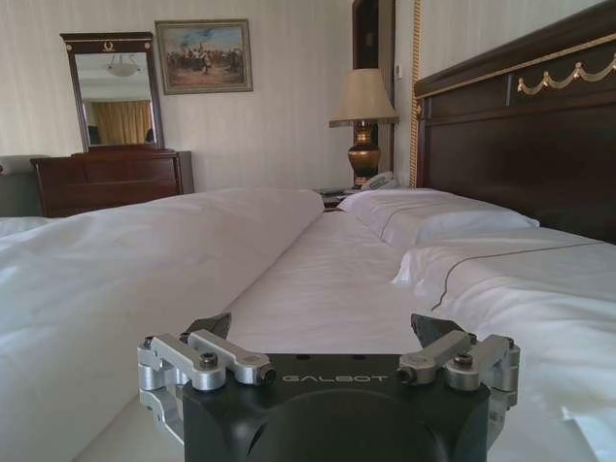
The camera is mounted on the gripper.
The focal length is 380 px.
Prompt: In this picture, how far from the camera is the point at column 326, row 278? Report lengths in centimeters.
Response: 97.8 centimeters

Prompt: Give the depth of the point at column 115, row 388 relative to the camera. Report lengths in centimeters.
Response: 46.8 centimeters

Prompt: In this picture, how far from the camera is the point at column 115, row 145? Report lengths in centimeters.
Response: 347.5 centimeters

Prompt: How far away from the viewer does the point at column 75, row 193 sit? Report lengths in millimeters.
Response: 3085 millimeters

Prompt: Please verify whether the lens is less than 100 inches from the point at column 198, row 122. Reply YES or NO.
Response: NO

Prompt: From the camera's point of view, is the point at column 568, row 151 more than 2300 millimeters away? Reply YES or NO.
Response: NO

